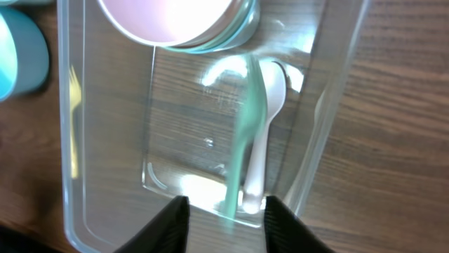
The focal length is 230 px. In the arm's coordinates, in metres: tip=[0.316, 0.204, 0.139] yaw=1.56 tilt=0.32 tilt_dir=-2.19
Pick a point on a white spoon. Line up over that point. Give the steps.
White spoon: at (273, 74)
Where the gripper would land: (261, 125)
Error right in the picture ≈ 0.010 m
Error up in the picture ≈ 0.051 m
Picture right, in the arm's axes = (cos(yaw), sin(yaw)) = (cos(1.56), sin(1.56)) = (0.011, 1.000)
Picture up, in the arm's axes = (-sin(yaw), cos(yaw)) = (-1.000, 0.011)
Move = error right × picture right + error up × picture up = 0.010 × (0.011, 1.000) + 0.051 × (-1.000, 0.011) = (-0.051, 0.011) m
Target = tip + move = (0.316, 0.204) + (-0.051, 0.011) = (0.265, 0.215) m
Distance to move = √((-0.051)² + 0.011²) = 0.052 m
Lined up already (within 0.02 m)? 0.052 ≥ 0.02, so no
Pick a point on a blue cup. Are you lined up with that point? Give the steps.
Blue cup: at (24, 51)
Where the gripper would land: (261, 125)
Error right in the picture ≈ -0.262 m
Error up in the picture ≈ 0.073 m
Picture right, in the arm's axes = (cos(yaw), sin(yaw)) = (cos(1.56), sin(1.56)) = (0.011, 1.000)
Picture up, in the arm's axes = (-sin(yaw), cos(yaw)) = (-1.000, 0.011)
Move = error right × picture right + error up × picture up = -0.262 × (0.011, 1.000) + 0.073 × (-1.000, 0.011) = (-0.076, -0.261) m
Target = tip + move = (0.316, 0.204) + (-0.076, -0.261) = (0.240, -0.057) m
Distance to move = √((-0.076)² + (-0.261)²) = 0.272 m
Lined up (within 0.02 m)? 0.272 ≥ 0.02, so no
